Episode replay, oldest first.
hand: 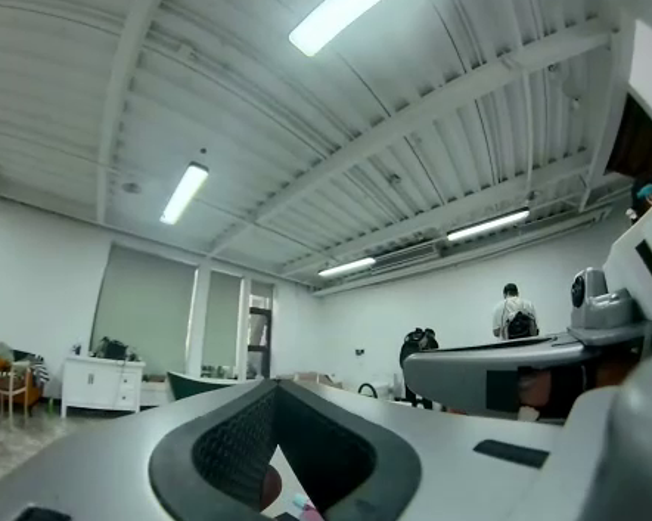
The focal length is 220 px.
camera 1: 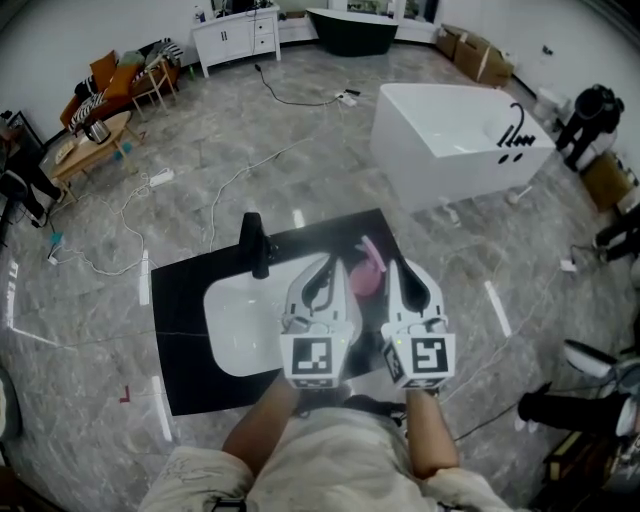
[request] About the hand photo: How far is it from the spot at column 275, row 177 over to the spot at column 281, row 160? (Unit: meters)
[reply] Approx. 0.3 meters
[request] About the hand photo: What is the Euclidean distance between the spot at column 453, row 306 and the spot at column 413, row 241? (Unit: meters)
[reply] Approx. 1.4 meters
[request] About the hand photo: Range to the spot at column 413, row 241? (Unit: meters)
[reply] Approx. 4.0 meters
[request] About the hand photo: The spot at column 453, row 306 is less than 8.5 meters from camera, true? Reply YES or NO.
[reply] YES
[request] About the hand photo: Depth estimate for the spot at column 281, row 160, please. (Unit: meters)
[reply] Approx. 2.1 meters
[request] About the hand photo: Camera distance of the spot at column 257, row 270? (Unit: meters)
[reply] Approx. 4.9 meters
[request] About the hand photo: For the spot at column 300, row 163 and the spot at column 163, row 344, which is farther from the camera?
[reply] The spot at column 163, row 344
